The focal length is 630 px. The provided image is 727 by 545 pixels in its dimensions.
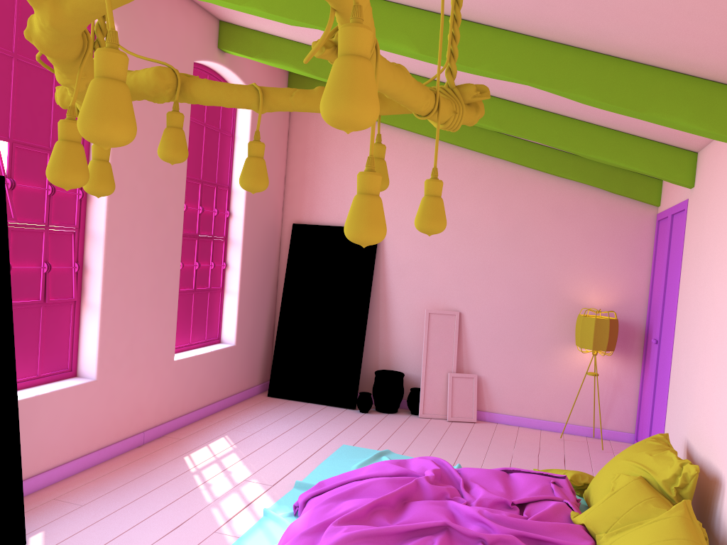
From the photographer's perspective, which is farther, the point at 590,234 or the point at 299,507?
the point at 590,234

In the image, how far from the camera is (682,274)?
17.4 ft

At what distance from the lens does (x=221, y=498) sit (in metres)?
4.68

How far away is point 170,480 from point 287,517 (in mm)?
1113

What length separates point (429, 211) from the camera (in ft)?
6.36

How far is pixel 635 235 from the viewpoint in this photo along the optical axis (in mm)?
7012

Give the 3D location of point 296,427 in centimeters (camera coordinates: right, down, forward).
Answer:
(-71, 156, 665)

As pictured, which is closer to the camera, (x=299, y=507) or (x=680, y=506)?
(x=680, y=506)

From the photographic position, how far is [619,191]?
22.7ft

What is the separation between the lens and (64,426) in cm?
480

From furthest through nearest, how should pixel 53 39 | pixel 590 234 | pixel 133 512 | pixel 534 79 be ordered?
pixel 590 234, pixel 133 512, pixel 534 79, pixel 53 39

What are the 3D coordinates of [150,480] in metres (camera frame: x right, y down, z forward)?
(-1.66, 1.57, 4.93)

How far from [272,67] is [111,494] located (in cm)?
514

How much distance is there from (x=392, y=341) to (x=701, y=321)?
3956mm

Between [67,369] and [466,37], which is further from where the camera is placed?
[67,369]

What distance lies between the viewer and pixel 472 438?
6777mm

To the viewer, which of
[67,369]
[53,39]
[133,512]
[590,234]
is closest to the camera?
[53,39]

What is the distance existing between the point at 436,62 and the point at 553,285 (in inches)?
157

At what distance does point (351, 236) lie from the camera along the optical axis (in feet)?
4.79

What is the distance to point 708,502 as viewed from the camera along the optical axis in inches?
153

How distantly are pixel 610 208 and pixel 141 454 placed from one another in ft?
18.0

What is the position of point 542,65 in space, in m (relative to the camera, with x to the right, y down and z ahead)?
(1.06, -1.27, 3.73)

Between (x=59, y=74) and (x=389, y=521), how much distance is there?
2.93m
